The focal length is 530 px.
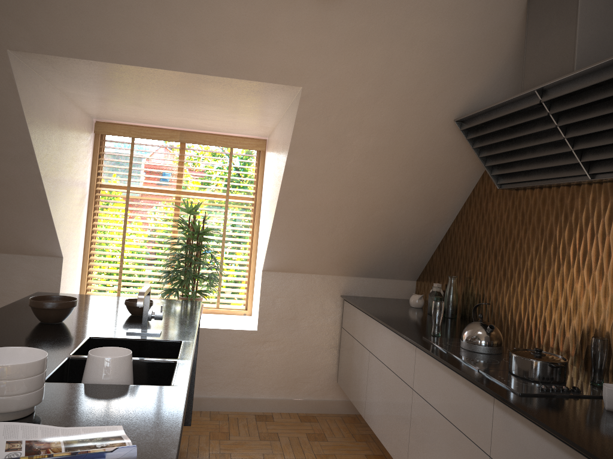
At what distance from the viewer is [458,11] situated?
252cm

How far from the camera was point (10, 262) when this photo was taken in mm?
3794

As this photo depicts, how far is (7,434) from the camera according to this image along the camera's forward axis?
46.9 inches

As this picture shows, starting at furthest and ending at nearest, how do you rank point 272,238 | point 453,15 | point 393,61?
point 272,238, point 393,61, point 453,15

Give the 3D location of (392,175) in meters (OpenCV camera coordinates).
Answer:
(0.54, -0.20, 3.35)

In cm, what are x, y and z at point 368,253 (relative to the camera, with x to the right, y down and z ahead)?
(47, 35, 398)

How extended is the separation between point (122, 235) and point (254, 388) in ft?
5.53

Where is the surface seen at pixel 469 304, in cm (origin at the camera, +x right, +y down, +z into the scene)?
(104, 63, 341)

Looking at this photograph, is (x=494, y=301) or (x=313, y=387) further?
(x=313, y=387)

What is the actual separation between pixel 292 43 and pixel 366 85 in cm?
47

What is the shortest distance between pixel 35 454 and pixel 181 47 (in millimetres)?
1971

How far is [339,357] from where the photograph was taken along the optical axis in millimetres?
4155

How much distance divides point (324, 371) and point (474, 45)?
8.81ft

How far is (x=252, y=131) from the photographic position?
4348mm

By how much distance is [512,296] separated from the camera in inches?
115

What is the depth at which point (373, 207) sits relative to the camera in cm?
359

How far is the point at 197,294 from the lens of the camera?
4.55 meters

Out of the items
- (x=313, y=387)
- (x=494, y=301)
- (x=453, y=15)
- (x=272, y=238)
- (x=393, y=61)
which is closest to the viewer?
(x=453, y=15)

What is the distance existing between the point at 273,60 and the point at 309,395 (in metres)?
2.67

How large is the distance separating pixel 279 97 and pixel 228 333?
193cm

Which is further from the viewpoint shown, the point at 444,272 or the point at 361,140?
the point at 444,272

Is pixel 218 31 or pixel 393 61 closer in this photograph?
pixel 218 31

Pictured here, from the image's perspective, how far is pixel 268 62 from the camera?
2684 mm
